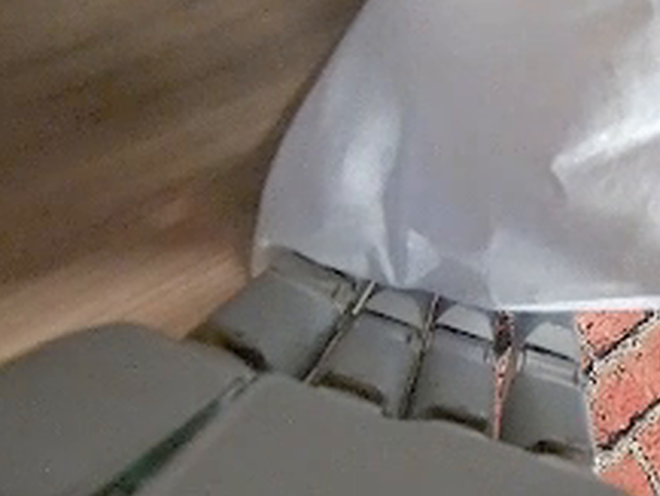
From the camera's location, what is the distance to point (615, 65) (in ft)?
0.297

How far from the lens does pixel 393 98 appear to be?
106mm

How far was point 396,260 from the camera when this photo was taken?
0.120m

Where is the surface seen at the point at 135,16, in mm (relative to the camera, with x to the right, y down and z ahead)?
(-20, -24, 87)

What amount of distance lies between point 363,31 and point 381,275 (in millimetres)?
40

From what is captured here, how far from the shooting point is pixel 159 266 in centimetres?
14.1

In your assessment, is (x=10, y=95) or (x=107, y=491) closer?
(x=107, y=491)

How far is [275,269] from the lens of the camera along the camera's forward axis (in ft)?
0.408

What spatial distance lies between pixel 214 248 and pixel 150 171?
34 mm

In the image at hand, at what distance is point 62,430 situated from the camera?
0.070 metres

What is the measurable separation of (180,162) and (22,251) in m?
0.024

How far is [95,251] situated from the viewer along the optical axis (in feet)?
0.411

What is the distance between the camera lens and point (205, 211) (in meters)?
0.131

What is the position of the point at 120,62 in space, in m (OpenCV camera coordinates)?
(-0.023, -0.020, 0.092)

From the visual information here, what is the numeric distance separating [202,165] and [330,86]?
24 mm

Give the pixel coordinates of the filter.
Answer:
[545, 89]
